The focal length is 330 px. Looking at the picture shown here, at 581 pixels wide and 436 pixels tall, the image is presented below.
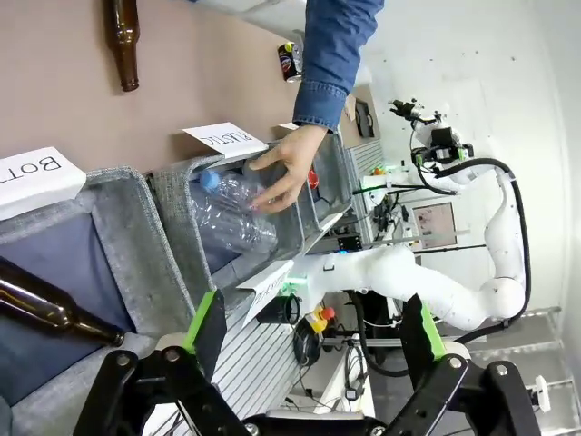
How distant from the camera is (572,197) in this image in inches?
90.36

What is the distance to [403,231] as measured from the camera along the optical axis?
252.7cm

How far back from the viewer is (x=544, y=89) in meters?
2.15

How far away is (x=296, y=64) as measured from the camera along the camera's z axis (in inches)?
32.31

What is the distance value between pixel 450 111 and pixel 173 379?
10.170 ft

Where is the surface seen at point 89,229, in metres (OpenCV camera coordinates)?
(-0.250, -0.006, 0.340)

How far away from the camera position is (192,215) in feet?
1.27

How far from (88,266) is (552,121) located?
131.47 inches

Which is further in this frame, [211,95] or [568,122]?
[568,122]

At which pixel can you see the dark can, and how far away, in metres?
(290, 61), 0.815 metres

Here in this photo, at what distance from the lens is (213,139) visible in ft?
1.55

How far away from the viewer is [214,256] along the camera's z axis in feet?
1.76

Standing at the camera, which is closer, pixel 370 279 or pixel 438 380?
pixel 438 380

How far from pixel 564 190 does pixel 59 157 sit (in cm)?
345.2

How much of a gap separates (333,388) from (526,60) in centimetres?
304.9

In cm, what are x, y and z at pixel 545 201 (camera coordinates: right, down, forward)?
(232.9, -31.1, 245.7)

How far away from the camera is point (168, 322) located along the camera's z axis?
0.38m

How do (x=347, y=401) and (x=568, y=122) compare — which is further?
(x=568, y=122)
